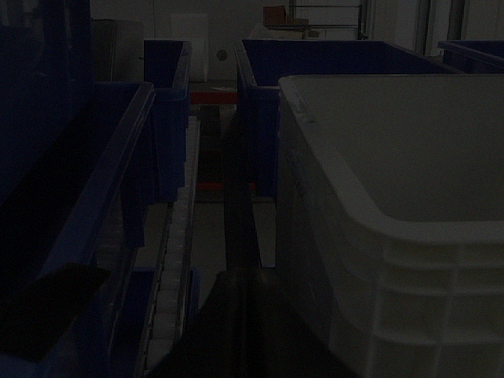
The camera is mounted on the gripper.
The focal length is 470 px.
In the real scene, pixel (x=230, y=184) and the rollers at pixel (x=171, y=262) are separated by 15.9 centimeters, point to point.
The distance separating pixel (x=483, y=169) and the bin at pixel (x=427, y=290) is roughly 35.7 centimeters.
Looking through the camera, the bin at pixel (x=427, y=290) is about 18.1 centimeters away.
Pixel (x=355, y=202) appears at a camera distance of 19.7 centimeters.
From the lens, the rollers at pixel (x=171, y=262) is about 56.1 centimeters away.
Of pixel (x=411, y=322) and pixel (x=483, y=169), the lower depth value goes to pixel (x=411, y=322).
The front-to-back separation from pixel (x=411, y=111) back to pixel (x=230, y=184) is 20.3 centimeters.
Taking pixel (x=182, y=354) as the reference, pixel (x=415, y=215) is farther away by 42.2 centimeters.
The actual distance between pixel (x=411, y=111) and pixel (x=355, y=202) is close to 30.4 centimeters.
